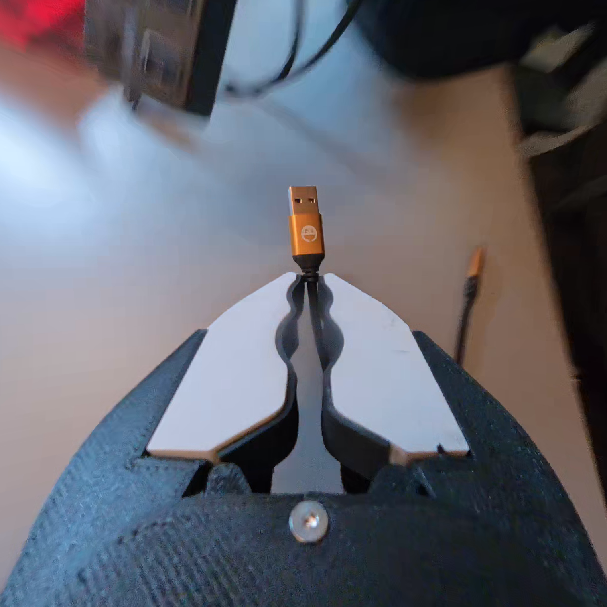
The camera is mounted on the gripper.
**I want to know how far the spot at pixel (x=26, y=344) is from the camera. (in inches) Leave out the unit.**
6.6

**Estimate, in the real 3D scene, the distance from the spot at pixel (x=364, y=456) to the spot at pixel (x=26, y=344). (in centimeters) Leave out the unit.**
18.4

